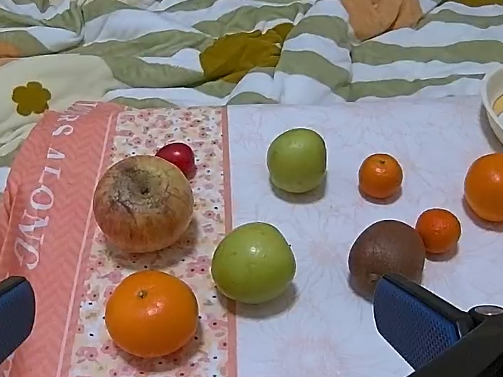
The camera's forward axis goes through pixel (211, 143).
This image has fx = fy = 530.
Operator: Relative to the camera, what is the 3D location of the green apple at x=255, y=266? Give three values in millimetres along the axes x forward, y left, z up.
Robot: (333, -31, -68)
